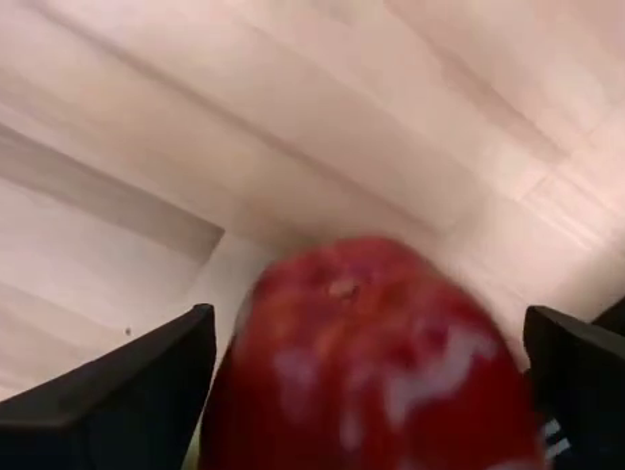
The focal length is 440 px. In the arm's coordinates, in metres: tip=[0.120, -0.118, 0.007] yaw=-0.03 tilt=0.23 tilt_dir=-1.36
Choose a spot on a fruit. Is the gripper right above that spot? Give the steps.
Fruit: pixel (371, 394)
Spot straight below the gripper: (378, 320)
Gap right in the image ≈ -0.005 m
Gap up in the image ≈ 0.012 m, ignoring height (the point only appears below the landing spot because of the viewpoint)
Image right, in the arm's axes = (cos(yaw), sin(yaw)) = (cos(-0.03), sin(-0.03)) = (1.000, -0.030)
Image up, in the arm's axes = (-sin(yaw), cos(yaw)) = (0.030, 1.000)
Move = gap right × image right + gap up × image up = -0.005 × (1.000, -0.030) + 0.012 × (0.030, 1.000) = (-0.005, 0.012) m
Target = tip + move = (0.120, -0.118) + (-0.005, 0.012) = (0.115, -0.106) m
Length of the move = √((-0.005)² + 0.012²) = 0.013 m
Lined up (within 0.02 m)? 0.013 < 0.02, so yes
